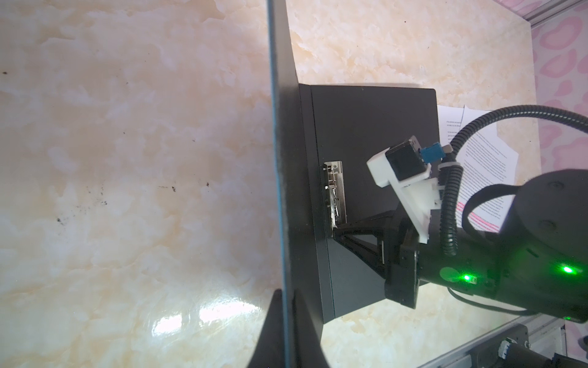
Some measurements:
Identify whichever of point (286, 309) and point (128, 302) lies farther from the camera.
Answer:
point (128, 302)
How far off is point (140, 17) from whoever took this picture? (Unit: cm)
Answer:
21.7 cm
Check if point (266, 250) is closer to camera than point (345, 161).
Answer:
yes
